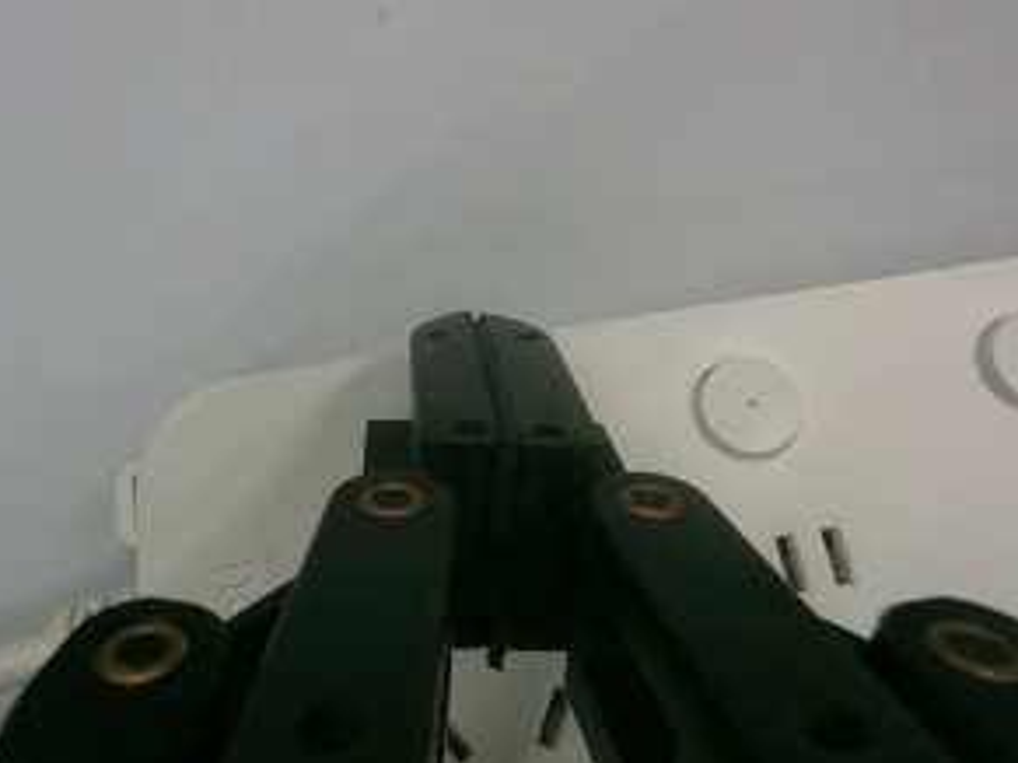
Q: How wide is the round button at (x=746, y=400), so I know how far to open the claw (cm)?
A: My estimate is 1.4 cm.
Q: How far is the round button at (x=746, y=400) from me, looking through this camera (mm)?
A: 108 mm.
